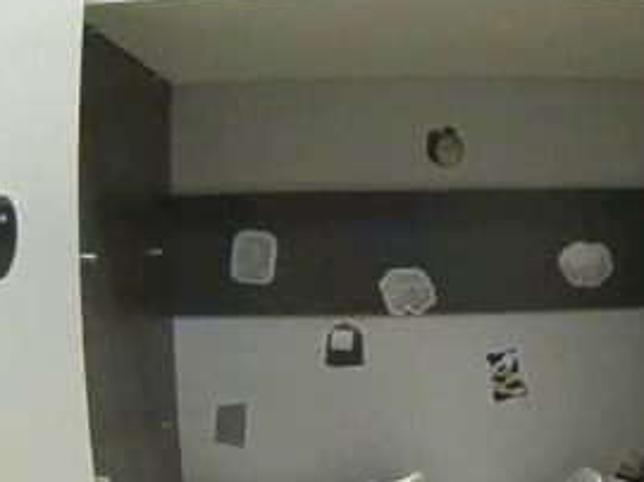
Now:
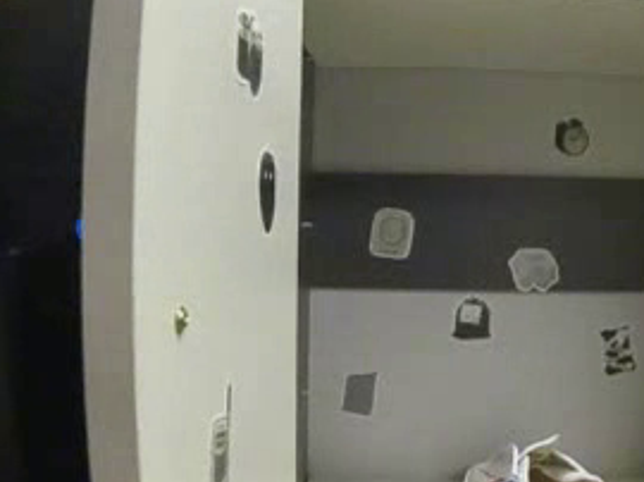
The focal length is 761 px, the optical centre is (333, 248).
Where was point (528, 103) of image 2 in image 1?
[395, 112]
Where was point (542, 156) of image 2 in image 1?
[414, 168]
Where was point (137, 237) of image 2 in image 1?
out of view
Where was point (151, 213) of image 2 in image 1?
out of view
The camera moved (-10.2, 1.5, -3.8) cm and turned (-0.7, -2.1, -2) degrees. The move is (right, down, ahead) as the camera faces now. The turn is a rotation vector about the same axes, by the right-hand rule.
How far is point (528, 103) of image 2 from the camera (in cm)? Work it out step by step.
In image 1: (395, 112)
Lens distortion: too large to triangulate
Estimated depth ~ 69.2 cm
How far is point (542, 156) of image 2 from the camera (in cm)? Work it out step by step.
In image 1: (414, 168)
Lens distortion: too large to triangulate
Estimated depth ~ 69.3 cm
